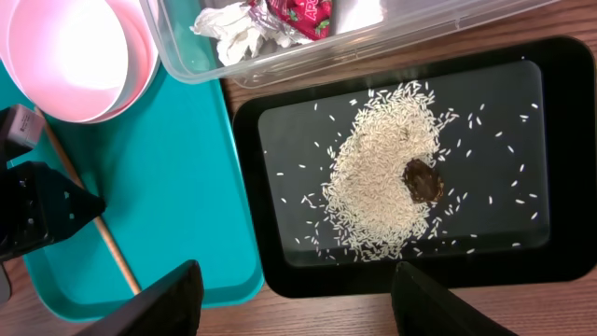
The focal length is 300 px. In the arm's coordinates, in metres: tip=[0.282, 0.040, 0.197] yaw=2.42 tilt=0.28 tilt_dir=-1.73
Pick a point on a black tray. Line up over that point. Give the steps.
Black tray: at (560, 56)
Spot straight below the gripper: (329, 164)
Gap right in the picture ≈ 0.172 m
Gap up in the picture ≈ 0.092 m
Picture right, in the arm's axes = (cos(yaw), sin(yaw)) = (cos(2.42), sin(2.42)) = (-0.751, 0.661)
Picture up, in the arm's axes = (-sin(yaw), cos(yaw)) = (-0.661, -0.751)
Move = gap right * picture right + gap up * picture up = 0.172 * (-0.751, 0.661) + 0.092 * (-0.661, -0.751) = (-0.190, 0.045) m
Goal = tip + move = (0.282, 0.040) + (-0.190, 0.045) = (0.092, 0.085) m
Length of the move = sqrt((-0.190)^2 + 0.045^2) = 0.195 m
Lined up to begin with (within 0.02 m)? 0.195 >= 0.02, so no
